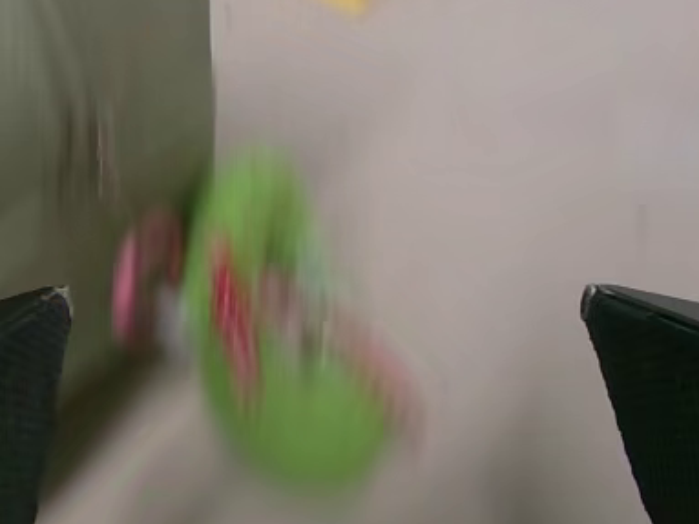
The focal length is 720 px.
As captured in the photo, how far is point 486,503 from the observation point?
0.156 meters

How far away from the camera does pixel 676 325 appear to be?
85 mm

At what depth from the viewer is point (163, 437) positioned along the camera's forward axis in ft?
0.536

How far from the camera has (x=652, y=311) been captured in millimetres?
91

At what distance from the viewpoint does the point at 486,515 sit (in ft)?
0.507

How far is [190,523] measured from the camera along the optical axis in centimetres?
15.4

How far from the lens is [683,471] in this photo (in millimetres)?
85

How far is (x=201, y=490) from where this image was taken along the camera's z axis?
6.23 inches

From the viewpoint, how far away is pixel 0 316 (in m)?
0.078
